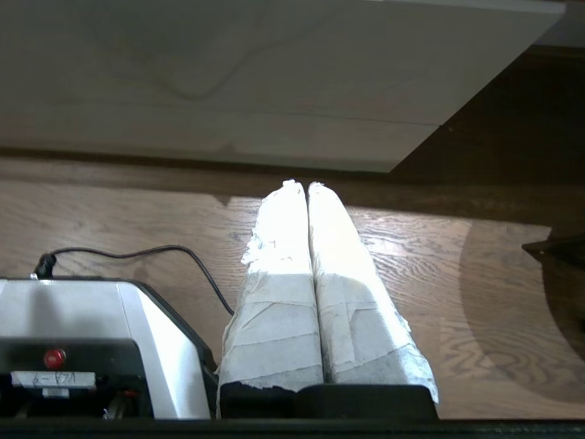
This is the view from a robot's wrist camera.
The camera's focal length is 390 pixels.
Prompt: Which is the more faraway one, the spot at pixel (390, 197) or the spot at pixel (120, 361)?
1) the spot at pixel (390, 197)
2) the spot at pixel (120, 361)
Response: 1) the spot at pixel (390, 197)

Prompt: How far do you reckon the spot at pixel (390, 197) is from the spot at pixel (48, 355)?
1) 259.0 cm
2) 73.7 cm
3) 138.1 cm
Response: 2) 73.7 cm

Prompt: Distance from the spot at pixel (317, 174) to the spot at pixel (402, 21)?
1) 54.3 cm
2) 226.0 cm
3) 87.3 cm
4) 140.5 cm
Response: 1) 54.3 cm

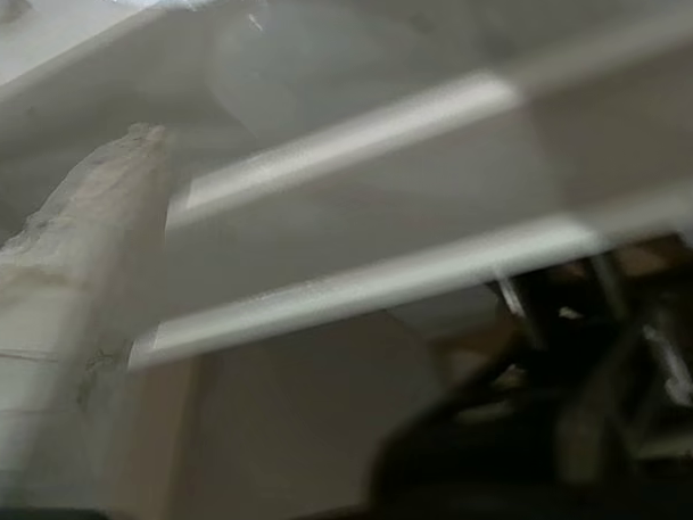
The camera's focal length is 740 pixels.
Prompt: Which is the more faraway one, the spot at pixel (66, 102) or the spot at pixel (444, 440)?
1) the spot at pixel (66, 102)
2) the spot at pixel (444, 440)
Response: 2) the spot at pixel (444, 440)

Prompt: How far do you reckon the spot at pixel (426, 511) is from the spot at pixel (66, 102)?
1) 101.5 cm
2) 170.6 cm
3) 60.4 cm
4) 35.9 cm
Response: 4) 35.9 cm

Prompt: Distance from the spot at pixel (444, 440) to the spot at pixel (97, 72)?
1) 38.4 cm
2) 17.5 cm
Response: 1) 38.4 cm

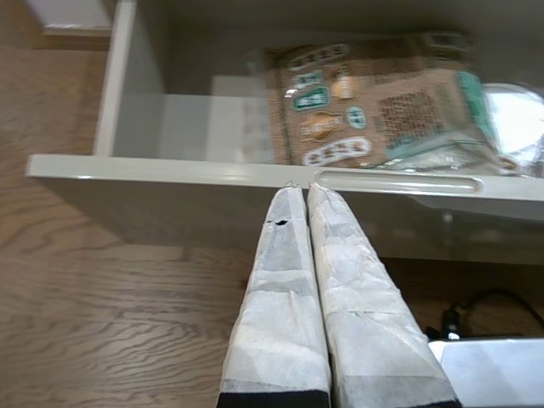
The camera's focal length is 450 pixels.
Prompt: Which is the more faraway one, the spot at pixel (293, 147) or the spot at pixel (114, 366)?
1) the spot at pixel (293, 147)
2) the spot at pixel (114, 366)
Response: 2) the spot at pixel (114, 366)

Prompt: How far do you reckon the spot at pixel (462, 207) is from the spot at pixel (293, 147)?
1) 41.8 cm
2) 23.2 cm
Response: 2) 23.2 cm

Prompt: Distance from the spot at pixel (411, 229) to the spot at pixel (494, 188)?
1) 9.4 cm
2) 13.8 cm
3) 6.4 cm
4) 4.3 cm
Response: 1) 9.4 cm

